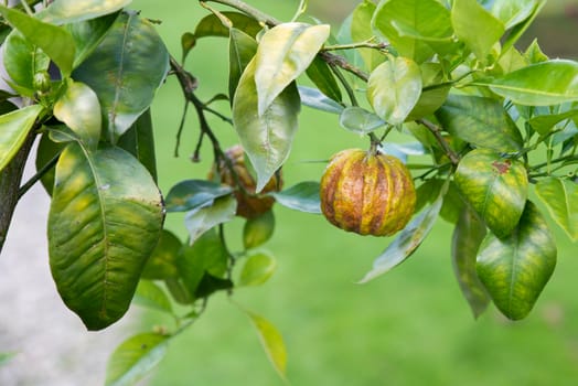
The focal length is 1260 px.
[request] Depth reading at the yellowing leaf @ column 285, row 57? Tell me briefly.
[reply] Estimated at 0.745 meters.
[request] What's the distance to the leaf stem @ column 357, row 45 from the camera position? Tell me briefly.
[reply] Estimated at 0.785 meters.
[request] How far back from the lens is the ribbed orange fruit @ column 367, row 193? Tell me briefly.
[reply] It's 0.845 meters away.
